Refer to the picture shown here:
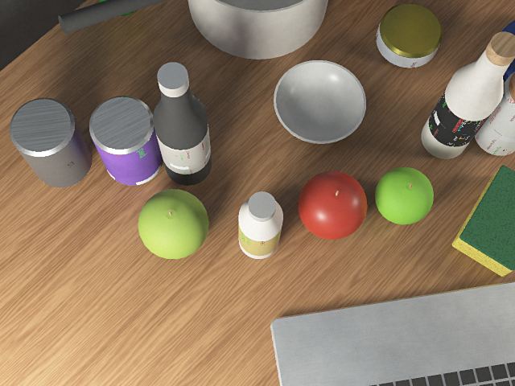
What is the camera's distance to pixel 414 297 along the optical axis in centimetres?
85.3

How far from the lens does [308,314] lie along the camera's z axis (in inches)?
33.18

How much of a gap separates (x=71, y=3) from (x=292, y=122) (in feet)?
2.016

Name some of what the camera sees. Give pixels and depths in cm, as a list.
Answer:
- can (126, 139): 80.6 cm

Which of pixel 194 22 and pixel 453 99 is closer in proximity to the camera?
pixel 453 99

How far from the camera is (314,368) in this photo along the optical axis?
0.822 meters

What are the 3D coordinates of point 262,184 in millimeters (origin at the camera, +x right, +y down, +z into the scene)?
(7, -11, 909)

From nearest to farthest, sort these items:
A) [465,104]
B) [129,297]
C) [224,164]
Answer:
[465,104] → [129,297] → [224,164]

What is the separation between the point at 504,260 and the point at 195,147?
38.5cm

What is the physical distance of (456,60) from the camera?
0.976m

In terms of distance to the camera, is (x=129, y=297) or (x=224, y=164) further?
(x=224, y=164)

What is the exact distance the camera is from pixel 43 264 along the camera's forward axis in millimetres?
868

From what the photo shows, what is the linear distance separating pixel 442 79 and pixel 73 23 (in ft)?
1.595

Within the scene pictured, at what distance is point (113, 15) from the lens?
33.19 inches

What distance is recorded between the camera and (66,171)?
2.809ft

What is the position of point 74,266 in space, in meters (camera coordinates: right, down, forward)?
(-0.222, 0.089, 0.868)

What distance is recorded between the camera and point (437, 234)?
892 mm

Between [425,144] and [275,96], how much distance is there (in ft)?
0.669
